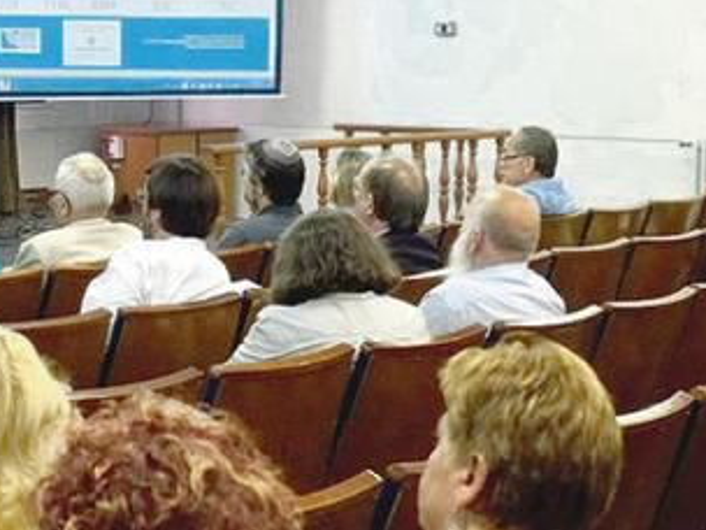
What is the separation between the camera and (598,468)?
2.04 m

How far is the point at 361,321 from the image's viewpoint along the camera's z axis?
159 inches

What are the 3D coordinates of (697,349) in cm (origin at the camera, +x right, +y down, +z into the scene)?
(90, 23, 470)

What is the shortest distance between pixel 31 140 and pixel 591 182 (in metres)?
4.02

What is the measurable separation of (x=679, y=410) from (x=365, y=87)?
852 cm

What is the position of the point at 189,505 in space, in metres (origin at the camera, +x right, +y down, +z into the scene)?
(-0.14, 0.21, 1.47)

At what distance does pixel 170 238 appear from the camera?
516 centimetres

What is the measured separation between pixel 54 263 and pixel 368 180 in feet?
3.37

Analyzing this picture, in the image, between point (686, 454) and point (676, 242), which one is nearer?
point (686, 454)

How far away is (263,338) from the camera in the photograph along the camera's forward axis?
13.2ft

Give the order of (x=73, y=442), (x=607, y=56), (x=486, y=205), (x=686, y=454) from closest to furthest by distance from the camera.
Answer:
(x=73, y=442)
(x=686, y=454)
(x=486, y=205)
(x=607, y=56)

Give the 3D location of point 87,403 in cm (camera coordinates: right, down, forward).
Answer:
(-46, 24, 300)

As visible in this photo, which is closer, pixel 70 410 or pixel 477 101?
pixel 70 410

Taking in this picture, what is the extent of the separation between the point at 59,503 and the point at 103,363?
2.63 meters

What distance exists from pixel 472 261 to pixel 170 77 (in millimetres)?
6400

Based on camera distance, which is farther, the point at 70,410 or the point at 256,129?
the point at 256,129

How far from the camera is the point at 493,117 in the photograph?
10.9 meters

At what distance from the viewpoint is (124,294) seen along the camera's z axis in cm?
482

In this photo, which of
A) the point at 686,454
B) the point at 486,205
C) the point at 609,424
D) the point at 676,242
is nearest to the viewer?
the point at 609,424

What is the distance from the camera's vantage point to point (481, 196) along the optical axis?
459 cm

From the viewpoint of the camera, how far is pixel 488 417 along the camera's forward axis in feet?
6.68

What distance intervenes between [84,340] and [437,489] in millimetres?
2069

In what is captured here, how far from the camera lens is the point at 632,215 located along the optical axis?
723cm
